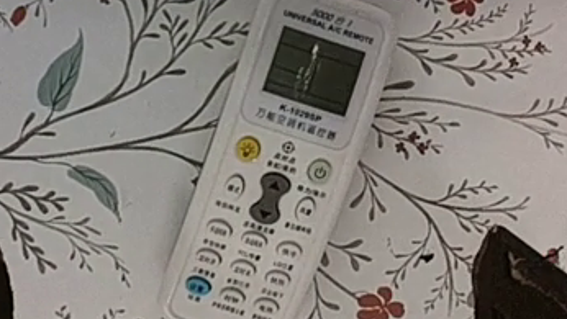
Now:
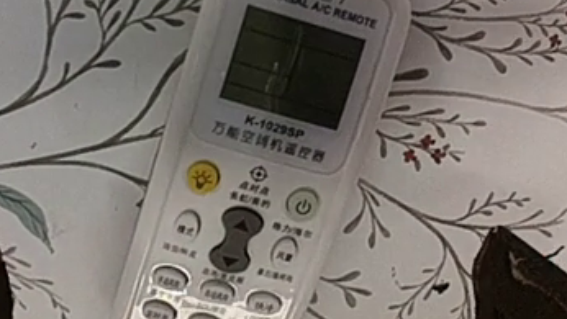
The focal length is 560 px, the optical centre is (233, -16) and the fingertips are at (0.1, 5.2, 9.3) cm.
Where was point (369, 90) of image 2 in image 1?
[368, 88]
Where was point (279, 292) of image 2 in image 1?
[300, 241]
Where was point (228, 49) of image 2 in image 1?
[269, 57]
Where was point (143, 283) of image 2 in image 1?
[198, 234]
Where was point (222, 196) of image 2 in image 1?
[261, 163]
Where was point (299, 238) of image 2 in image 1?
[316, 197]
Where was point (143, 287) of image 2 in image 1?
[198, 237]
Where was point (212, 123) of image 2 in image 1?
[256, 109]
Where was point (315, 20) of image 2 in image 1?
[330, 37]
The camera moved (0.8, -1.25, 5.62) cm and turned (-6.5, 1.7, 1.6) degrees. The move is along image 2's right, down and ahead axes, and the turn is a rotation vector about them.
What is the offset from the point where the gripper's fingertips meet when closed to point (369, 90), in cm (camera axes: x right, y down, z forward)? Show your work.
Same point in image 1: (368, 88)
Lens distortion: small
Corrected for the turn = (368, 88) rotated by (6.5, -1.7, -1.6) degrees = (351, 19)
Shift in y = 19 - 90 = -71 px
Pixels from centre = 19 - (-16) = 35 px
Depth = (focal length * move down - pixels from centre * move ahead) / shift = (560 * (-1.25) - 35 * 5.62) / (-71) = (-700 - 196.7) / (-71) = -896.7 / (-71) = 12.6 cm
Right of the camera ≈ 3.2 cm
Down from the camera ≈ 2.5 cm
From the fingertips = (right, down, depth) - fingertips = (3.2, 2.5, 12.6) - (0.1, 5.2, 9.3) = (3.1, -2.7, 3.3) cm
Between the fingers? no
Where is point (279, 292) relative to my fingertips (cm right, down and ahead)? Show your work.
Same point in image 1: (300, 241)
Lens distortion: noticeable, but triangulation still works here
Corrected for the turn = (300, 241) rotated by (6.5, -1.7, -1.6) degrees = (287, 165)
Shift in y = 165 - 292 = -127 px
Pixels from centre = 165 - (-16) = 181 px
Depth = (focal length * move down - pixels from centre * move ahead) / shift = (560 * (-1.25) - 181 * 5.62) / (-127) = (-700 - 1017.22) / (-127) = -1717.22 / (-127) = 13.5 cm
Right of the camera ≈ 1.2 cm
Down from the camera ≈ 8.3 cm
From the fingertips = (right, down, depth) - fingertips = (1.2, 8.3, 13.5) - (0.1, 5.2, 9.3) = (1.1, 3.1, 4.2) cm
Between the fingers? no
